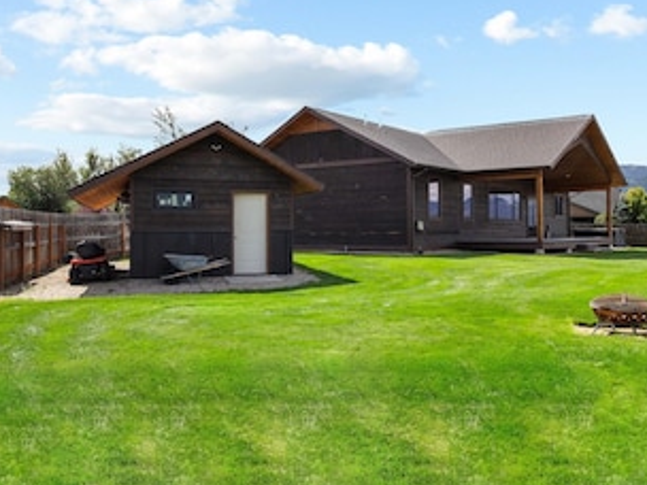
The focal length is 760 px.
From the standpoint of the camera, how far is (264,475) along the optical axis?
18.9 feet

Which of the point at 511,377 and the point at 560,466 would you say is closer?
the point at 560,466

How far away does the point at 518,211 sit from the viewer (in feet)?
115

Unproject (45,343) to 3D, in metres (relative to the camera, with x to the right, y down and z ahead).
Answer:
(-3.62, 1.34, 10.35)

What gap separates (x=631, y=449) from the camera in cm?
588

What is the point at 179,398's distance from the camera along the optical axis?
24.7 feet

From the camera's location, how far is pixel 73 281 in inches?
750

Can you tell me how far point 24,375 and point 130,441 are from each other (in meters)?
2.58

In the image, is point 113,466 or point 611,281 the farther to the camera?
point 611,281

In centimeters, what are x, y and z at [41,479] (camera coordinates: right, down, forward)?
(-204, 174, 573)

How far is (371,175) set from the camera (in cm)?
2927

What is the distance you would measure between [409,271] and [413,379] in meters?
13.0

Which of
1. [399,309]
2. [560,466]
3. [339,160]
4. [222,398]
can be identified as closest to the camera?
[560,466]

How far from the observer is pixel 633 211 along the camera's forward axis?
245 feet

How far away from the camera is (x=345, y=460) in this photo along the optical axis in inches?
234

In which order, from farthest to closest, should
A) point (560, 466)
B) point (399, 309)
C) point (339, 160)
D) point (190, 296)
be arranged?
point (339, 160)
point (190, 296)
point (399, 309)
point (560, 466)

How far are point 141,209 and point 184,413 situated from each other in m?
12.7

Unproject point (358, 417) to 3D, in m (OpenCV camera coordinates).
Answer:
(0.33, 1.59, 6.84)

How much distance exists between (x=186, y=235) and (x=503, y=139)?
18929mm

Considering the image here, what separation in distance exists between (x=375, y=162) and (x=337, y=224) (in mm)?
2984

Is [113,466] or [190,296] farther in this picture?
[190,296]

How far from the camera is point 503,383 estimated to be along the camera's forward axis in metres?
7.66

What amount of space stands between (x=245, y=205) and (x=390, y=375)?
12509 mm
